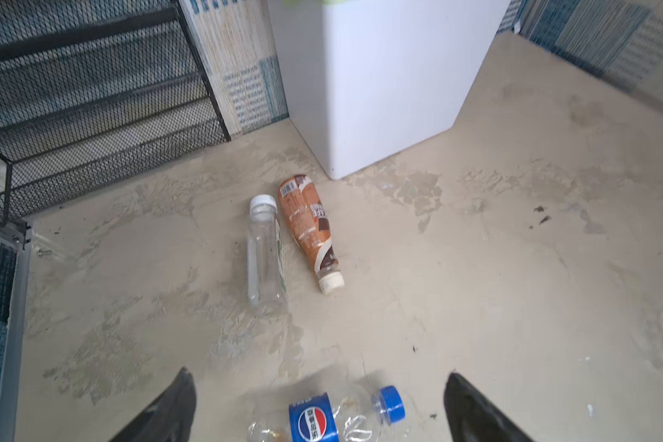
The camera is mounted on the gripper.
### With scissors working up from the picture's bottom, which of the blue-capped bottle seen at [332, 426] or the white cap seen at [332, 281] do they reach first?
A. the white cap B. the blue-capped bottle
B. the blue-capped bottle

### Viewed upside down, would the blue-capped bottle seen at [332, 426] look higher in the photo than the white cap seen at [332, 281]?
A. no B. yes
B. yes

